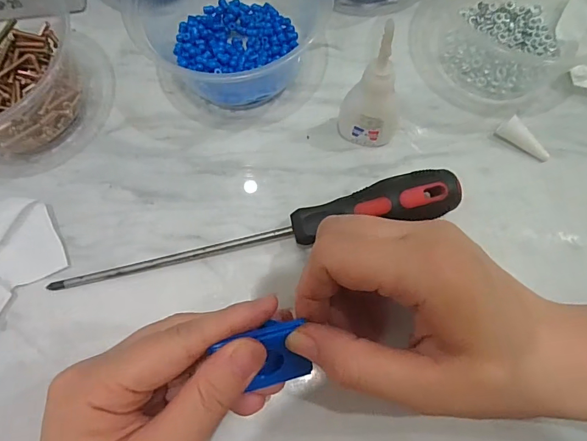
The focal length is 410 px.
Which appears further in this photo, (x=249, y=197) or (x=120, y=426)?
(x=249, y=197)

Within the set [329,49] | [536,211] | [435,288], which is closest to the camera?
[435,288]

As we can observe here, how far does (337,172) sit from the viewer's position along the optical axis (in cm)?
25.8

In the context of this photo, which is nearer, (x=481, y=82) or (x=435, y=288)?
(x=435, y=288)

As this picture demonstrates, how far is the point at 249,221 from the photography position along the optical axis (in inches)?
9.83

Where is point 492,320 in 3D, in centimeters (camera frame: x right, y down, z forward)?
(7.6, 3.8, 15.6)

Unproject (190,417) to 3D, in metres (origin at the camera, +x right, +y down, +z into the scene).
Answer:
(-0.040, 0.076, 0.157)

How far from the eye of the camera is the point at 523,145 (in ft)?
0.831

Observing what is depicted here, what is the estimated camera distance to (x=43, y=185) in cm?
26.0

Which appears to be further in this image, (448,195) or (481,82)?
(481,82)

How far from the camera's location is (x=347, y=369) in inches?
6.30

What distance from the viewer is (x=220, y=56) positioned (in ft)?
0.887

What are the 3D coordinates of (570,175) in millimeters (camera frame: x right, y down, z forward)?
(172, -28, 252)

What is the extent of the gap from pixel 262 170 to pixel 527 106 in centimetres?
17.9

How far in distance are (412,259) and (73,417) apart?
0.466 ft

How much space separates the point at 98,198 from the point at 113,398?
0.461 ft

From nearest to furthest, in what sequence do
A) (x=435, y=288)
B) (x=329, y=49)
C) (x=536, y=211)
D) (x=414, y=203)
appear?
(x=435, y=288) < (x=414, y=203) < (x=536, y=211) < (x=329, y=49)

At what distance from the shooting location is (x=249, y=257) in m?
0.245

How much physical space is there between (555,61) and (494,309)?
0.200 m

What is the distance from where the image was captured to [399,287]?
157 millimetres

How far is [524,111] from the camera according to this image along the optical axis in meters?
0.267

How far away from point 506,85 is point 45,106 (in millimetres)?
291

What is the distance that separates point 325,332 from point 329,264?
2.9cm
